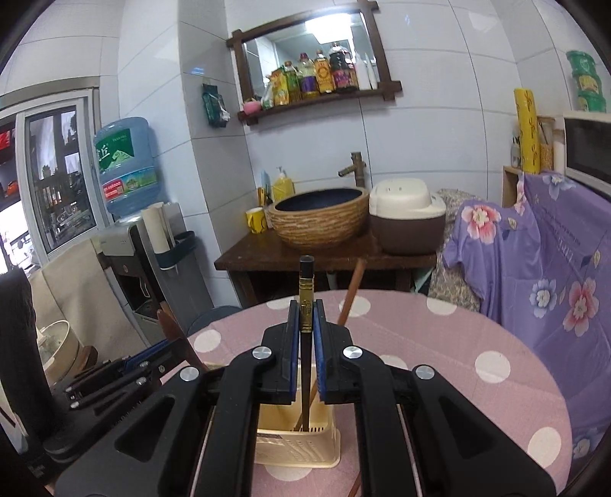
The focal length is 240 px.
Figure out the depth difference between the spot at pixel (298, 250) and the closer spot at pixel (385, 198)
The extra depth of the spot at pixel (298, 250) over the spot at pixel (385, 198) is 9.1 inches.
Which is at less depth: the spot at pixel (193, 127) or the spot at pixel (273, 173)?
Of the spot at pixel (193, 127) and the spot at pixel (273, 173), the lower depth value goes to the spot at pixel (193, 127).
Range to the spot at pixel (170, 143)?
The image puts the spot at pixel (170, 143) at a depth of 30.2 inches.
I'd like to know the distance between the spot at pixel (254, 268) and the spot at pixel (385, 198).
The distance separating the spot at pixel (254, 268) and the spot at pixel (385, 198) is roughly 19.4 inches.
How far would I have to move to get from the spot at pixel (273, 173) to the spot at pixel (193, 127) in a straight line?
The distance separating the spot at pixel (273, 173) and the spot at pixel (193, 127) is roughly 19.0 inches.
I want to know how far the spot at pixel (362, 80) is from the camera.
Measured from the camera, the spot at pixel (362, 80) is 29.8 inches away.
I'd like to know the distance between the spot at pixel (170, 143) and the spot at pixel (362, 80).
Between the spot at pixel (170, 143) and the spot at pixel (362, 80), the distance is 32.2 inches.
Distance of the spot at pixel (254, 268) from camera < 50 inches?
yes
